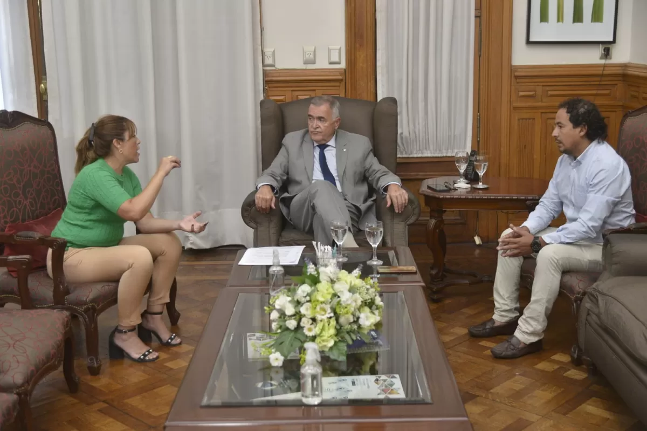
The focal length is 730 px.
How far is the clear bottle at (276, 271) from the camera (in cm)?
243.9
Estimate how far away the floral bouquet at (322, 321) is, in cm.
194.7
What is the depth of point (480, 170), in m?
3.678
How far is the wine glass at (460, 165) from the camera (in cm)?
376.2
